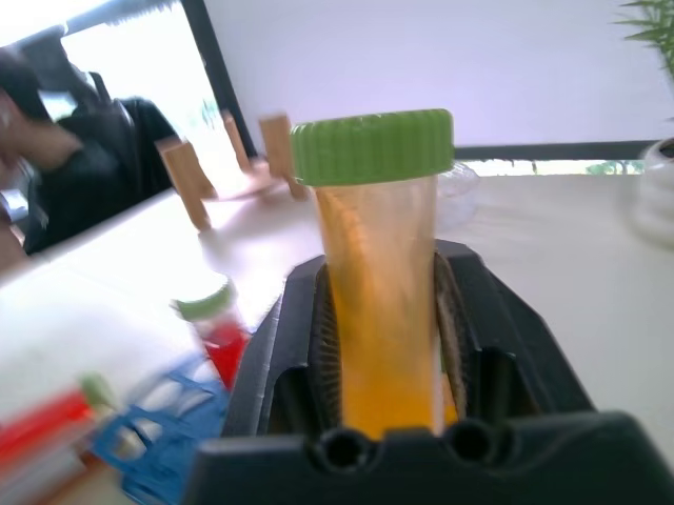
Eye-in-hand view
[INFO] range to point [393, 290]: 3.4 in
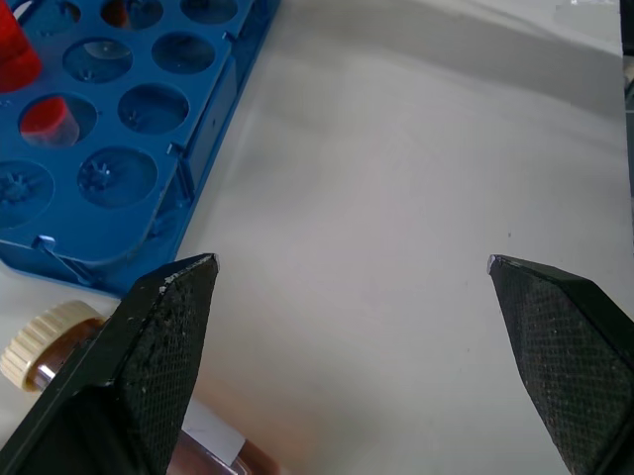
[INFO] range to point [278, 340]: 6.8 in
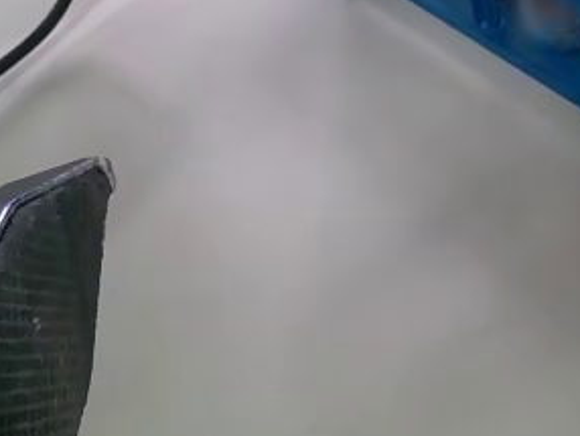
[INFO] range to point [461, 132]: 9.5 in
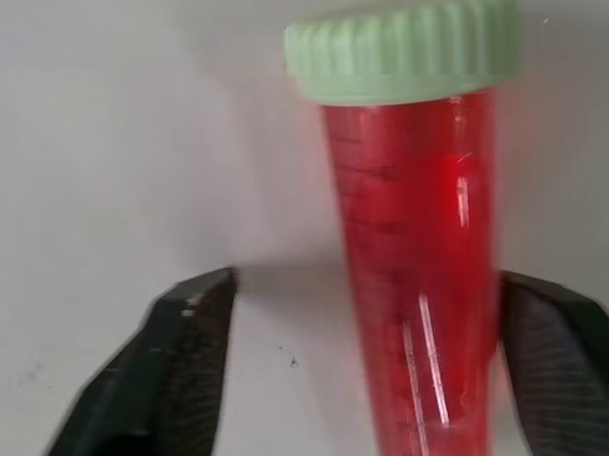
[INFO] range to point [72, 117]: 3.3 in
